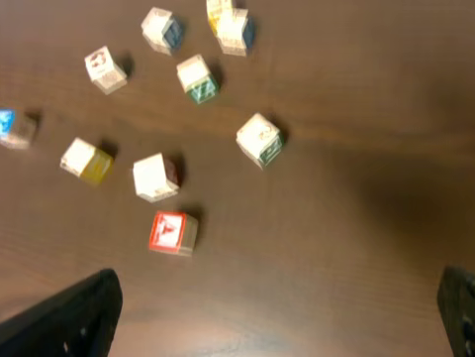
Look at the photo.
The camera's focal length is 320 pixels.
To group a napkin with the whitish block near x=11, y=129, which side of the photo, right or left, should it be placed on? left
Which way, rightward or leftward in the camera's view, must the cream cube near x=153, y=169 be slid to knock into the whitish block near x=11, y=129? leftward
Which way should the camera pan to push the cream cube near x=153, y=169 out of the frame as quickly as possible: right or left? right
